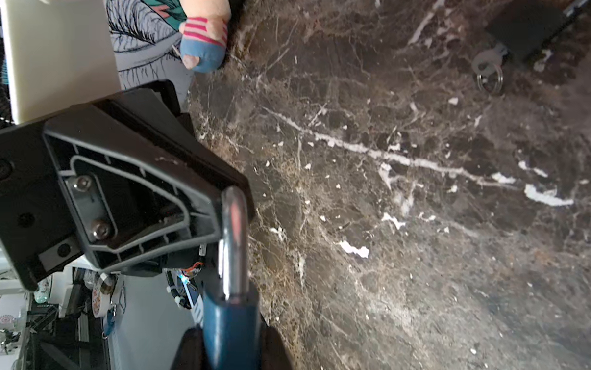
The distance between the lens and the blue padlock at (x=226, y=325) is 3.0 inches.
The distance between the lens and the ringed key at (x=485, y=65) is 9.7 inches.
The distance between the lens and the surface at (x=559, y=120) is 8.8 inches.
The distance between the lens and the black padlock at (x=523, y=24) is 9.0 inches.
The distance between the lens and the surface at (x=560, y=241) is 8.6 inches.
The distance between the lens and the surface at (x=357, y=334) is 11.9 inches.
